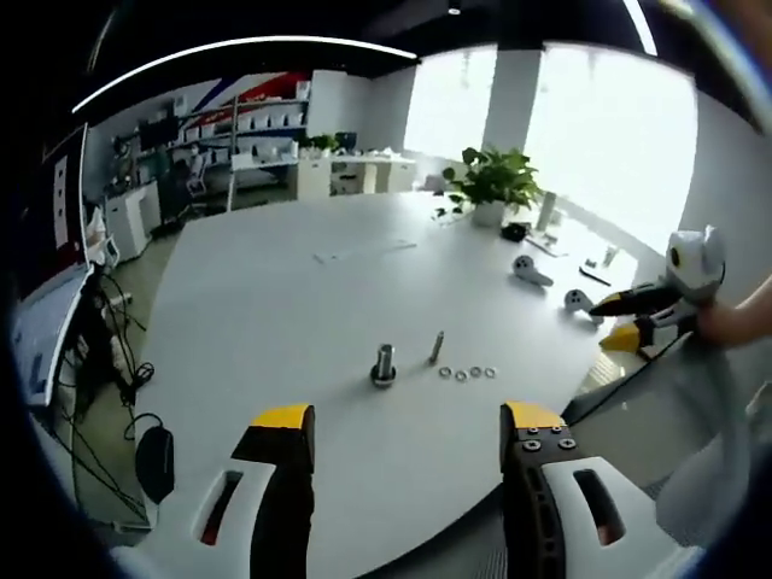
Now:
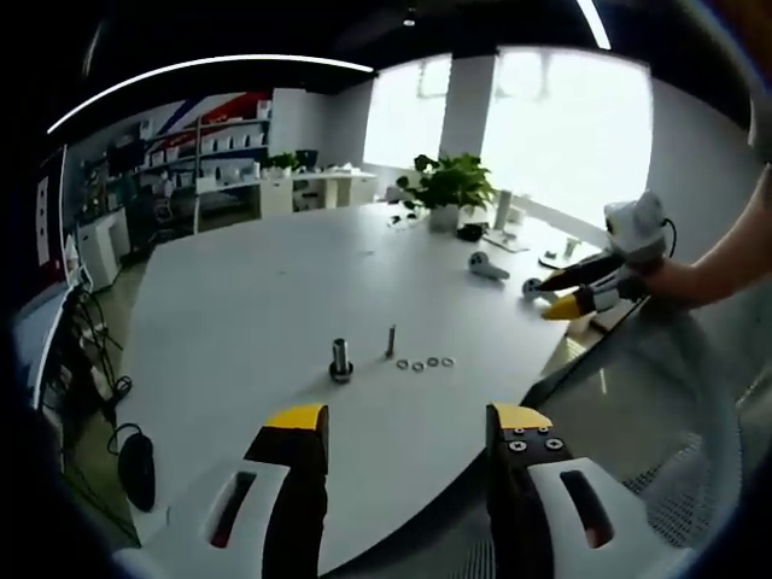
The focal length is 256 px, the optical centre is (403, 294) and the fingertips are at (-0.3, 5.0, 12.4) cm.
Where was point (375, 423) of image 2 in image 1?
[414, 434]
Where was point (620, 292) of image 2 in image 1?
[679, 328]
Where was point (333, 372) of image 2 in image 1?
[374, 376]
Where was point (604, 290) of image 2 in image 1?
[665, 324]
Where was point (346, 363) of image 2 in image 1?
[390, 369]
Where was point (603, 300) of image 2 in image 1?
[663, 335]
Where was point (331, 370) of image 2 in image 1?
[372, 374]
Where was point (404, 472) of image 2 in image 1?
[438, 485]
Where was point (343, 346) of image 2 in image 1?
[390, 352]
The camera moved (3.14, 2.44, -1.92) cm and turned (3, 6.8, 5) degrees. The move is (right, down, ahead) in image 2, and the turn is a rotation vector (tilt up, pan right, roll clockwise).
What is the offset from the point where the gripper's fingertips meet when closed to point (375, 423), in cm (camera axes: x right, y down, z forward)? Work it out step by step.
Same point in image 1: (414, 434)
Lens distortion: too large to triangulate
Estimated depth ≈ 29.4 cm
Right of the camera ≈ -3.5 cm
Down from the camera ≈ 16.3 cm
From the fingertips = (right, down, depth) - fingertips = (-3.5, 16.3, 29.4) - (-0.3, 5.0, 12.4) = (-3.2, 11.3, 17.0) cm
If I closed now, would that point be between the fingertips? no
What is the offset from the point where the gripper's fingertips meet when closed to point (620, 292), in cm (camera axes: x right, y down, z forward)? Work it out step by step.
Same point in image 1: (679, 328)
Lens distortion: too large to triangulate
Estimated depth ≈ 20.9 cm
Right of the camera ≈ 24.2 cm
Down from the camera ≈ -0.3 cm
From the fingertips = (right, down, depth) - fingertips = (24.2, -0.3, 20.9) - (-0.3, 5.0, 12.4) = (24.5, -5.3, 8.5) cm
If I closed now, would that point be between the fingertips? no
